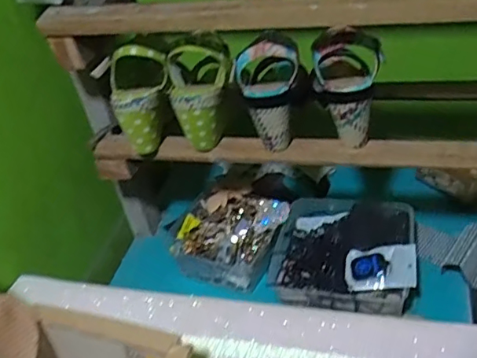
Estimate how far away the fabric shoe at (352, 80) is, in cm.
66.4
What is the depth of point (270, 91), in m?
0.644
